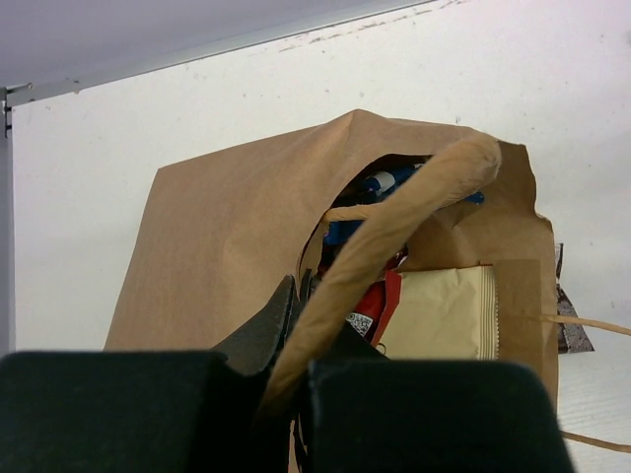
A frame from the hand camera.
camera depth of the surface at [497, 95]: 46.7 centimetres.
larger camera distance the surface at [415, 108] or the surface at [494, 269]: The surface at [415, 108].
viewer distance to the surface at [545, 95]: 46.3 centimetres.
